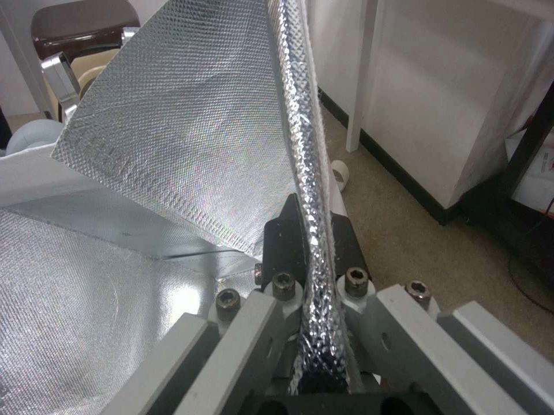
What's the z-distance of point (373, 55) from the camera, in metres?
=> 1.066
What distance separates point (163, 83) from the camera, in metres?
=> 0.140
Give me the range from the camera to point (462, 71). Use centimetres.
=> 79.7
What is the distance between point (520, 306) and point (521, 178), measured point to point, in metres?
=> 0.286
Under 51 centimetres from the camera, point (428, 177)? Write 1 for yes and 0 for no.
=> 0
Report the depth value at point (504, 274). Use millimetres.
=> 861
